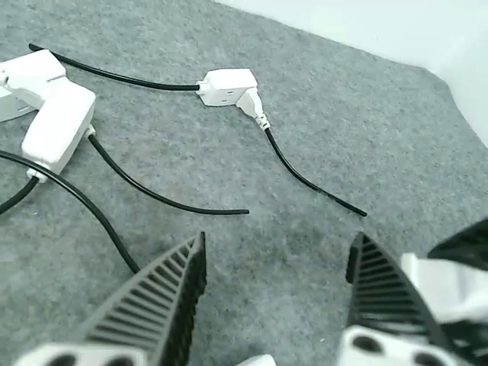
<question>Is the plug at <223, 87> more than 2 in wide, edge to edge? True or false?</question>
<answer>False</answer>
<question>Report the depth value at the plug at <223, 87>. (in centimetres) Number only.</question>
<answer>29</answer>
